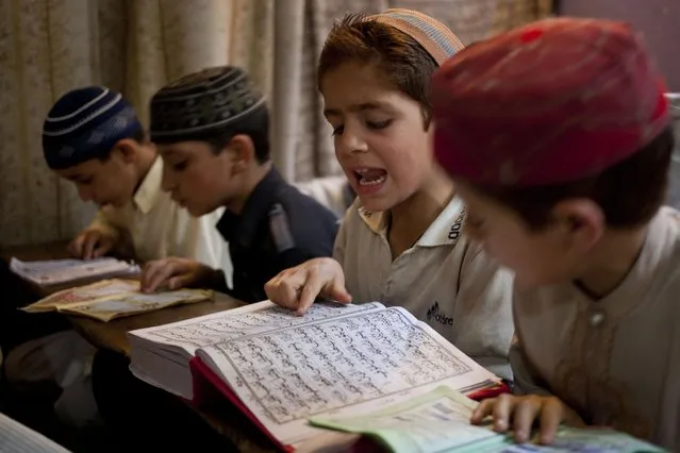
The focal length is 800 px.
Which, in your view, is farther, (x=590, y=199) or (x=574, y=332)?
(x=574, y=332)

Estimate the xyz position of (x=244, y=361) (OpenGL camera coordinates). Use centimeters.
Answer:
(-11, -16, -96)

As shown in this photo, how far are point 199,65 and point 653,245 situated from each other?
1.65 meters

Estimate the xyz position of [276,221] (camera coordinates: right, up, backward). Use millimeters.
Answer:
(-134, 10, -1679)

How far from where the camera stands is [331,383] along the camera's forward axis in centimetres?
93

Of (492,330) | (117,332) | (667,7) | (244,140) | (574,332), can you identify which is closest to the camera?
(574,332)

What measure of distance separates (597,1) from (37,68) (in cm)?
161

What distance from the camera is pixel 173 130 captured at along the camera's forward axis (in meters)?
1.74

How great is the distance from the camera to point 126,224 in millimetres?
2150

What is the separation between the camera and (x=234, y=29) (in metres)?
2.40

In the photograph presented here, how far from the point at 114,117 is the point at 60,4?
411mm

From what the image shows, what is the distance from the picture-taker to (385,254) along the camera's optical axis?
1346 mm

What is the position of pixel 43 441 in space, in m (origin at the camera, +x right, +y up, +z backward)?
(-0.37, -0.27, -0.99)

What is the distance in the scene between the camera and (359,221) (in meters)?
1.44

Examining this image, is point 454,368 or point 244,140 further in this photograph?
point 244,140

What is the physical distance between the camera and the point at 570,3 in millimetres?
2486

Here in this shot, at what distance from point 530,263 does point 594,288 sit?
11 centimetres

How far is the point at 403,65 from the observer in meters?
1.22

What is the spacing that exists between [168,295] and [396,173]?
582mm

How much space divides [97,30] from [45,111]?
272 mm

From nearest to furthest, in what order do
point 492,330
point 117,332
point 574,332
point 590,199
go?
point 590,199 → point 574,332 → point 492,330 → point 117,332

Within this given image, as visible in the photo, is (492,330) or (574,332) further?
(492,330)

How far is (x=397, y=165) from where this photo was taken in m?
1.25
